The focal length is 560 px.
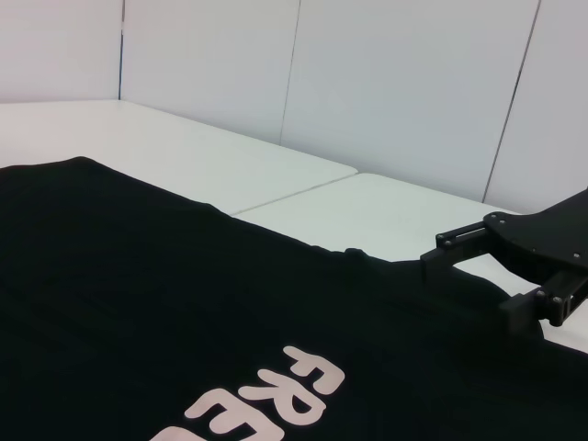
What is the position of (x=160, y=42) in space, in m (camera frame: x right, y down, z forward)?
(-0.230, -0.327, 1.017)

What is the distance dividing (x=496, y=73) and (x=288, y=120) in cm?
33.3

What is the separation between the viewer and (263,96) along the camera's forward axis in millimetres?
959

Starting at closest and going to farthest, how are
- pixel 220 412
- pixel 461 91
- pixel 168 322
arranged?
1. pixel 220 412
2. pixel 168 322
3. pixel 461 91

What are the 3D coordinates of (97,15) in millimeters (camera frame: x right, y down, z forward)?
(-333, -366, 991)

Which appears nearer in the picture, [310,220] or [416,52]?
[310,220]

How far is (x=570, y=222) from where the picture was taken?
406 mm

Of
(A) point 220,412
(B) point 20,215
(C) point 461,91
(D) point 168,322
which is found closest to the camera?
(A) point 220,412

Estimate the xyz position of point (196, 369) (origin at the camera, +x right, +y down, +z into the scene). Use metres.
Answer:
(-0.055, 0.088, 0.339)

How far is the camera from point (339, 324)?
410 millimetres

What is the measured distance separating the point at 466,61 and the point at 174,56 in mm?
510

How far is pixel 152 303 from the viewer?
40.9cm

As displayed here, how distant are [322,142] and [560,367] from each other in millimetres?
596

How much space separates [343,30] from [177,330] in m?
0.632

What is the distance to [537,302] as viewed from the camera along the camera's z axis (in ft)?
1.193

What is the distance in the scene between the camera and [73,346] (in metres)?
0.348

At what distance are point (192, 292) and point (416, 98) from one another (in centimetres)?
54.4

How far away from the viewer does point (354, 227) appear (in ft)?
2.094

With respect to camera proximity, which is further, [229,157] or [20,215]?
[229,157]

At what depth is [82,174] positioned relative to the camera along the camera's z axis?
2.141 ft

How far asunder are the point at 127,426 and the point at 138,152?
0.544 m

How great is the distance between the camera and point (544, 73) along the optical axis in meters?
0.755

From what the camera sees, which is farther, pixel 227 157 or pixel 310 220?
pixel 227 157
